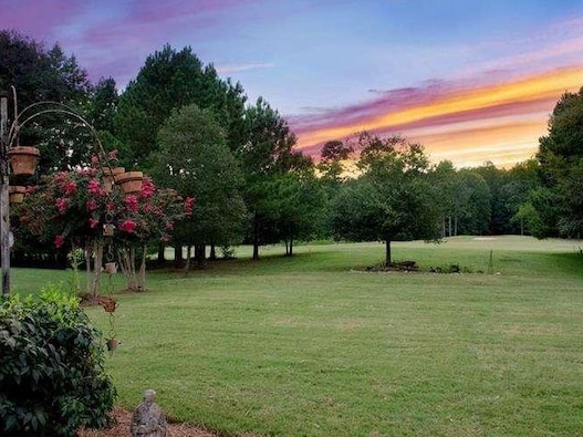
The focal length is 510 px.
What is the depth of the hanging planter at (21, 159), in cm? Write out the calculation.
Edge pixels: (8, 155), (39, 155)
Physical size: about 26.7 cm
Apparent size = 39 - 8 = 31 px
Distance from the camera = focal length * physical size / apparent size = 510 * 26.7 / 31 = 439.3 cm
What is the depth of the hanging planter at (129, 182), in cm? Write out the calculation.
Edge pixels: (114, 182), (143, 182)
Physical size: about 23.3 cm
Apparent size = 143 - 114 = 29 px
Distance from the camera = focal length * physical size / apparent size = 510 * 23.3 / 29 = 409.8 cm
